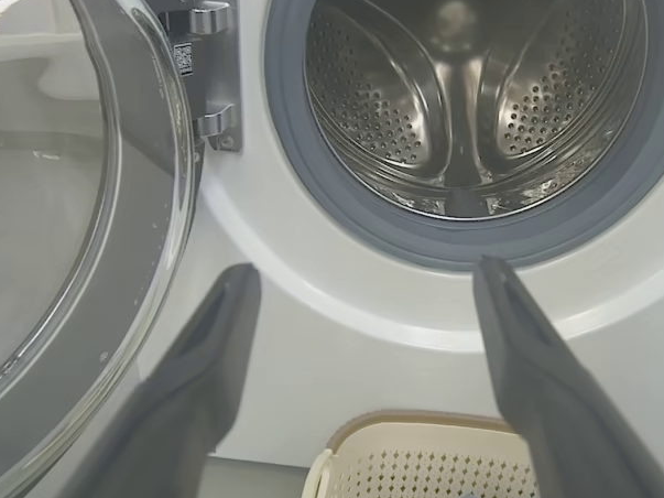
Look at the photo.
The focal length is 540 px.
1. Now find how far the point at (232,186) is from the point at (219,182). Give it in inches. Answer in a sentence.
My estimate is 0.4 inches.
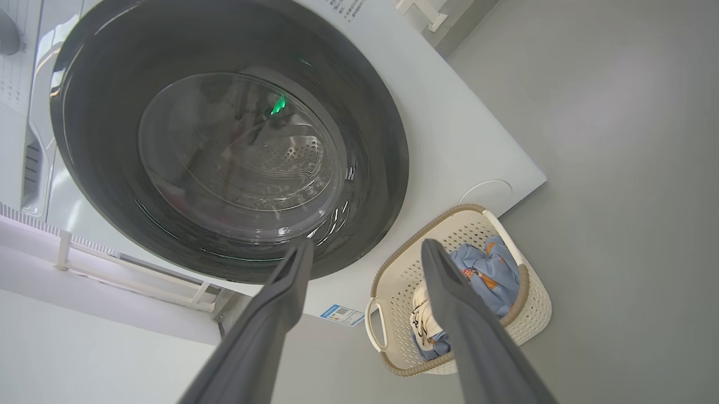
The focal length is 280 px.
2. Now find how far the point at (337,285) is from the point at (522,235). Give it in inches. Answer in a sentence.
My estimate is 15.0 inches.
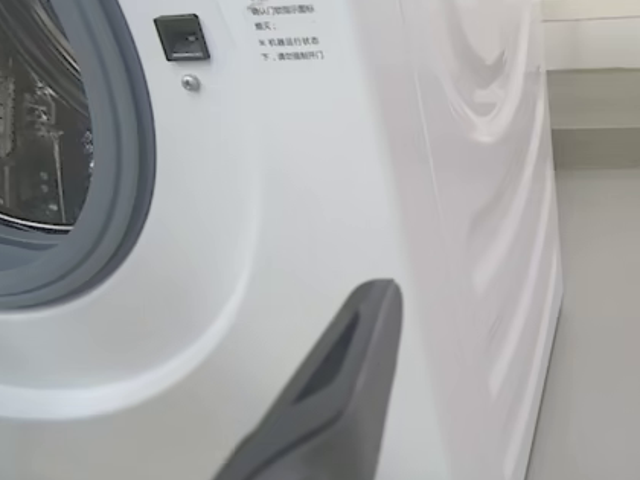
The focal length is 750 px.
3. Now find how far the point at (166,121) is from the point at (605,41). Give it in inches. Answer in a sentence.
My estimate is 36.8 inches.
